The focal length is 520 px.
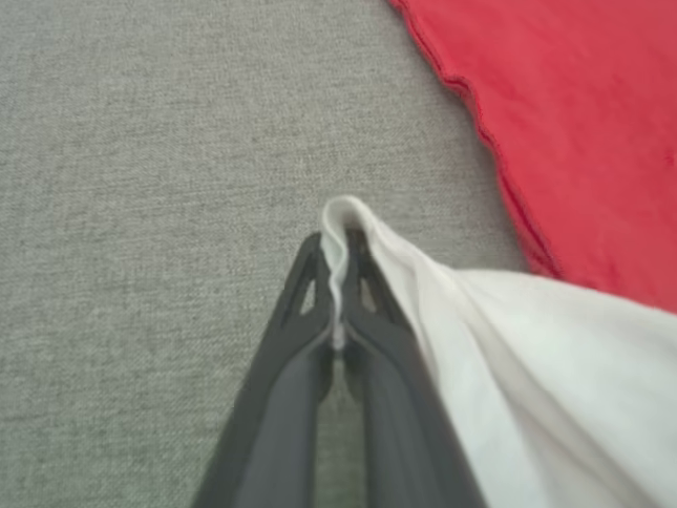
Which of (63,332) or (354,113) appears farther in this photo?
(354,113)

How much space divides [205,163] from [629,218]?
0.120 meters

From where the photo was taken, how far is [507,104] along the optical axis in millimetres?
159

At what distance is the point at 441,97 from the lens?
0.555ft

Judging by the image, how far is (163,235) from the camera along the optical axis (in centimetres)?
13.5

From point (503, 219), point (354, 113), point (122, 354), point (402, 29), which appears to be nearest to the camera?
point (122, 354)

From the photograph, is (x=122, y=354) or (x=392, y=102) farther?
(x=392, y=102)

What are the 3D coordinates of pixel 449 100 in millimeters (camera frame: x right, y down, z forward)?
(37, -51, 168)

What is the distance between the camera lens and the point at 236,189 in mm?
144

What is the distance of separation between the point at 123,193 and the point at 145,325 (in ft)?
0.141

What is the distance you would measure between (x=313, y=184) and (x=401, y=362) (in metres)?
0.082

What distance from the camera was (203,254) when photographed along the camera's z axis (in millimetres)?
132

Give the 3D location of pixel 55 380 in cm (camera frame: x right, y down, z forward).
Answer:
(-6.4, 2.8, 11.4)

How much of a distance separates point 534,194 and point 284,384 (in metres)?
0.095

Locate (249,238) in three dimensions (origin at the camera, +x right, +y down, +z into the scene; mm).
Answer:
(-24, -4, 136)

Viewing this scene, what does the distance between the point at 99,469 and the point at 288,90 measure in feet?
0.403

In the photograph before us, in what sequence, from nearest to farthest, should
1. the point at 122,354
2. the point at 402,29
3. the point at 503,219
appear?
the point at 122,354, the point at 503,219, the point at 402,29

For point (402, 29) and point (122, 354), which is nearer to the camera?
point (122, 354)

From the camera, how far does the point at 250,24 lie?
19.2cm

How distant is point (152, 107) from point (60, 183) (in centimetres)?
3.9

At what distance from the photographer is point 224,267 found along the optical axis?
0.131 metres

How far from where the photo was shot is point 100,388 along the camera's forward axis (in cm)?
11.4

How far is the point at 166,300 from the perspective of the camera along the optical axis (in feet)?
0.411
